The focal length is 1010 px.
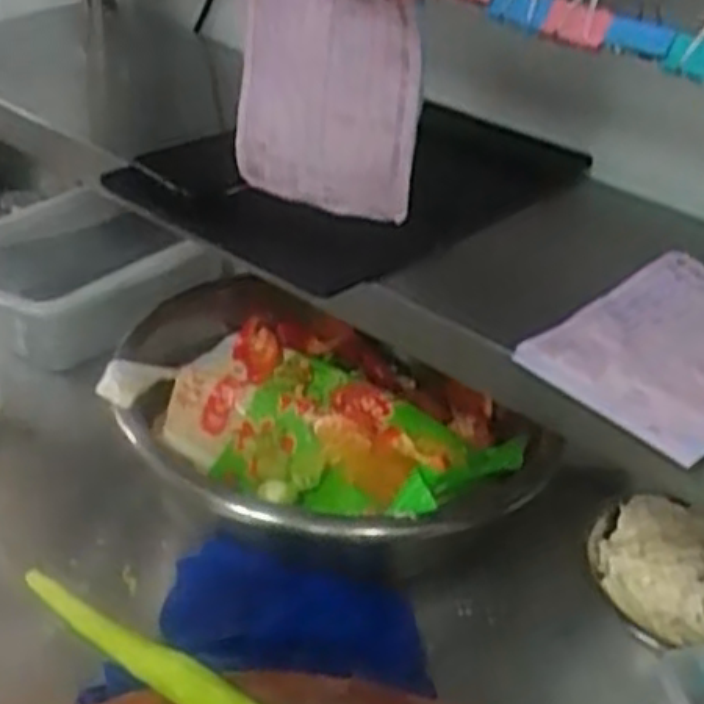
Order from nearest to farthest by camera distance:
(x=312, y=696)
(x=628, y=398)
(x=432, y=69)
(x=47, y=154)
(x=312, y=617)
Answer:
(x=628, y=398) → (x=312, y=696) → (x=312, y=617) → (x=432, y=69) → (x=47, y=154)

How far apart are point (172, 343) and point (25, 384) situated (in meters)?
0.204

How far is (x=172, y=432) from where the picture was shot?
846 millimetres

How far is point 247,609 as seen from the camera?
2.532ft

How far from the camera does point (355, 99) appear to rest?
65.7 cm

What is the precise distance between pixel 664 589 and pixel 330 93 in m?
0.473

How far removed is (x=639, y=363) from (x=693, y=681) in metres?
0.278

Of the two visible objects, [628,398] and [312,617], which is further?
[312,617]

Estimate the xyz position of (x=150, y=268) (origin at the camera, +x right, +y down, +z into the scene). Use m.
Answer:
(-0.220, -0.091, 1.104)

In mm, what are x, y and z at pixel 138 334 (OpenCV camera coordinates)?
(-205, -17, 962)

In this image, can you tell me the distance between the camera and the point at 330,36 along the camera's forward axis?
64.3 cm

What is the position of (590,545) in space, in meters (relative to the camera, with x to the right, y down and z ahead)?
(0.203, 0.166, 0.874)

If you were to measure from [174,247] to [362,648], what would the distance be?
1.717ft

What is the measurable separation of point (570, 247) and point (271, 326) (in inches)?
12.70

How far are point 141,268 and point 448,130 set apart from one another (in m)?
0.373

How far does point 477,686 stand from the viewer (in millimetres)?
856

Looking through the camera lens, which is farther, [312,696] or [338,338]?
[338,338]

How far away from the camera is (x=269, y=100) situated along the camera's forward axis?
69.8 cm

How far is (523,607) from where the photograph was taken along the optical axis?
86.8 cm

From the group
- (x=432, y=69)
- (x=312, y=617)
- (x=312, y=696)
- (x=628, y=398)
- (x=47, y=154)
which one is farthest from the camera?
(x=47, y=154)

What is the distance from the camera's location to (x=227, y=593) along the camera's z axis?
0.781 meters

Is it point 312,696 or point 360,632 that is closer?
point 312,696

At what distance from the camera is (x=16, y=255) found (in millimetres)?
1137
